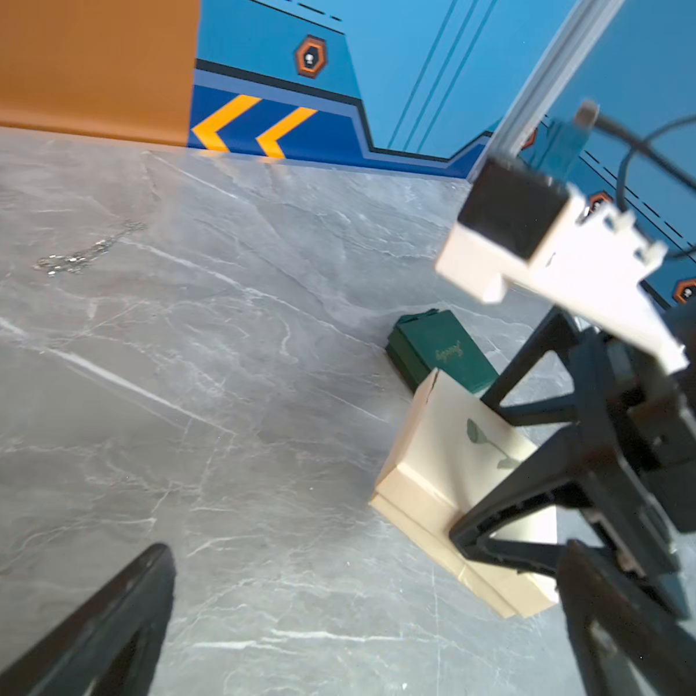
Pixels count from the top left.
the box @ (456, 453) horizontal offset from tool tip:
right 43 mm
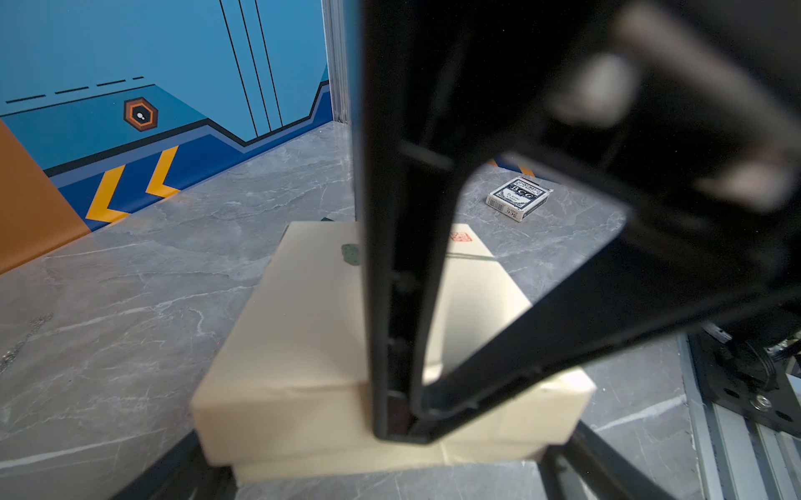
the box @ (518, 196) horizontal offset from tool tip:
right 213 mm
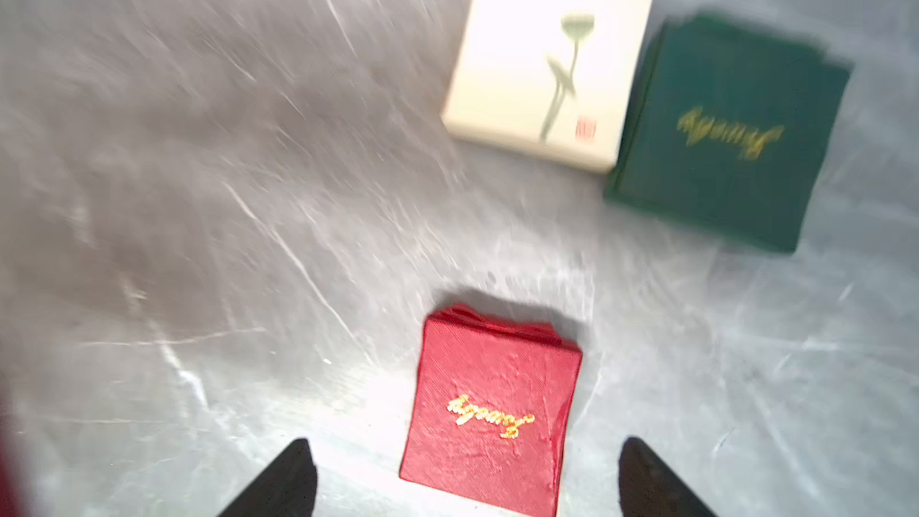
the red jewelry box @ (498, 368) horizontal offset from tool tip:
right 16 mm
